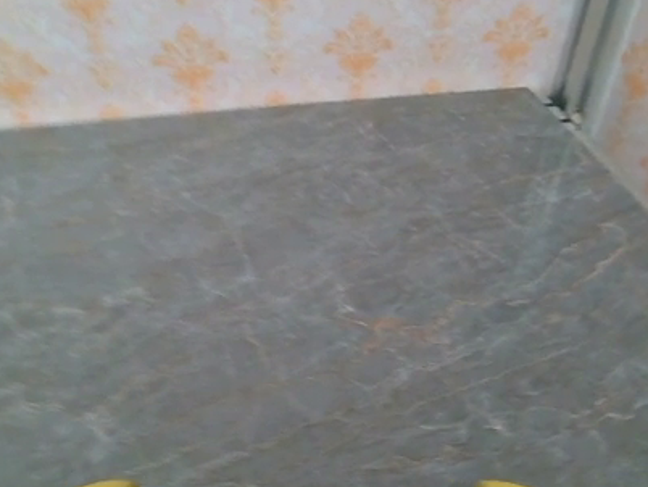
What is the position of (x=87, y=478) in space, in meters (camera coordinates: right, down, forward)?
(-0.104, 0.103, 0.268)

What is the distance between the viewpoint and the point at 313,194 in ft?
1.443

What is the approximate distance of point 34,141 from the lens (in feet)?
1.599

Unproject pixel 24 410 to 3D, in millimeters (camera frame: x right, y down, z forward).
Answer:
(-144, 80, 295)

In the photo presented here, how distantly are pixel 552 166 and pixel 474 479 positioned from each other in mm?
275

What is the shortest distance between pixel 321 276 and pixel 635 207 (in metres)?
0.227

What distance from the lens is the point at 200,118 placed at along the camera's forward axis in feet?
1.705

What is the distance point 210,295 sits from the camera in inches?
14.14

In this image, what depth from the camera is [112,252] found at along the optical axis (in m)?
0.387

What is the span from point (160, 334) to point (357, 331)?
0.106m

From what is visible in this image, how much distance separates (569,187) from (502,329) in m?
0.158

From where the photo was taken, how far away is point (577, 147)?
19.51 inches

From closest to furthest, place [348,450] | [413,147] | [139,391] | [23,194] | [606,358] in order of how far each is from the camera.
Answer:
[348,450] → [139,391] → [606,358] → [23,194] → [413,147]

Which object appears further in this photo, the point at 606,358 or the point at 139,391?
the point at 606,358

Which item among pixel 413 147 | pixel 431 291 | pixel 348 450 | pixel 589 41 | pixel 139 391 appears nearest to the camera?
pixel 348 450

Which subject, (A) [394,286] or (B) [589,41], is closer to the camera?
(A) [394,286]

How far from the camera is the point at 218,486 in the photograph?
0.267m

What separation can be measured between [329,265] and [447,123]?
202mm

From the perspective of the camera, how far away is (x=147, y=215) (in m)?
0.417

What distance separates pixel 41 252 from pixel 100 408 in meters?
0.134

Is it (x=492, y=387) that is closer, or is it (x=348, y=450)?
(x=348, y=450)

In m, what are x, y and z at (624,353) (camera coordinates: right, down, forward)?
(0.158, 0.058, 0.333)

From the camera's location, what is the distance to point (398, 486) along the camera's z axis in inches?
10.62
